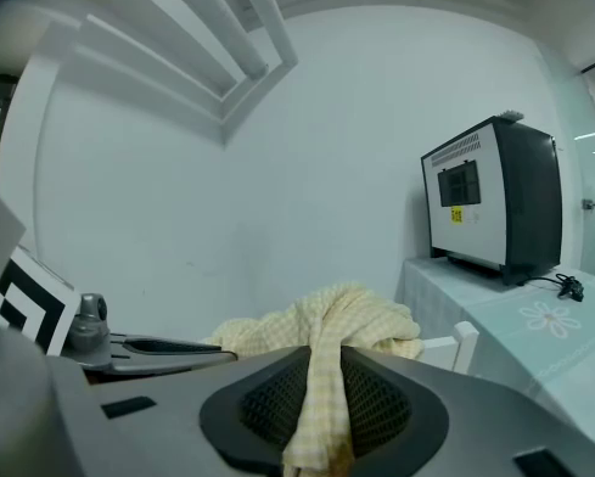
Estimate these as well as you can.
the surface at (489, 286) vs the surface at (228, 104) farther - The surface at (228, 104)
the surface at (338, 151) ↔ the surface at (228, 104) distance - 0.817 metres
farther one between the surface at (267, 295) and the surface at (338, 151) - The surface at (267, 295)
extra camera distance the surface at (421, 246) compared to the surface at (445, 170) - 0.299 metres
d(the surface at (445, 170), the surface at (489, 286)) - 0.434 metres
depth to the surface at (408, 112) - 0.779 metres
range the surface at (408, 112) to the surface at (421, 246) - 0.726 metres
